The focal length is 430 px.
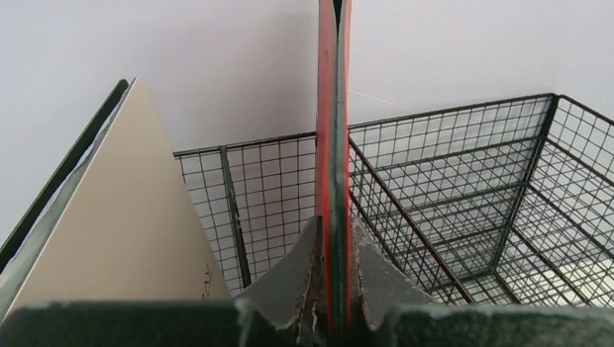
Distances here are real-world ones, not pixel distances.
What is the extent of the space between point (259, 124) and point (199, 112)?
4.6 centimetres

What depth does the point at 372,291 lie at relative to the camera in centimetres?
8.2

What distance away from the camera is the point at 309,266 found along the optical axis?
9.6 centimetres

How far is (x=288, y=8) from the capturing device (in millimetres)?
294

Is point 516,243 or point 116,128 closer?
point 116,128

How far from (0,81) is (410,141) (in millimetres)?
301

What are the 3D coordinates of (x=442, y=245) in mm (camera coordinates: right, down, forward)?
(152, 81, 471)

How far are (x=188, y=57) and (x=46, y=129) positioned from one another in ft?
0.368

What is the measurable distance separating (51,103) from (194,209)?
0.118 m

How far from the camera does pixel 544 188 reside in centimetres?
44.3

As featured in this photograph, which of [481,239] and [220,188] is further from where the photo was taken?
[481,239]

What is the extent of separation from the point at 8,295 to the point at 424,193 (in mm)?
343

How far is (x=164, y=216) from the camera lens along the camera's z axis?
0.256 meters

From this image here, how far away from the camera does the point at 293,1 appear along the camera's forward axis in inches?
11.51

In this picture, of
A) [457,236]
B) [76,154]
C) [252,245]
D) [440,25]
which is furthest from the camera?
[457,236]

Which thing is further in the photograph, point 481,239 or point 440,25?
point 481,239

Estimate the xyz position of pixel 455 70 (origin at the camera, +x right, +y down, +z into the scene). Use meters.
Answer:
(0.122, -0.085, 0.345)

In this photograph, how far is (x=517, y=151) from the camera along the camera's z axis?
1.357ft

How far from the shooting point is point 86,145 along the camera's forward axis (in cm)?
20.1

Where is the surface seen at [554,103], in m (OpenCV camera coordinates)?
(0.231, -0.066, 0.382)

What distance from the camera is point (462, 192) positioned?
0.430 meters

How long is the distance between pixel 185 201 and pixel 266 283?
0.227 meters

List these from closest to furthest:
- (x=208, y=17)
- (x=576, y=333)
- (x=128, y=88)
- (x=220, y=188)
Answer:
1. (x=576, y=333)
2. (x=128, y=88)
3. (x=208, y=17)
4. (x=220, y=188)
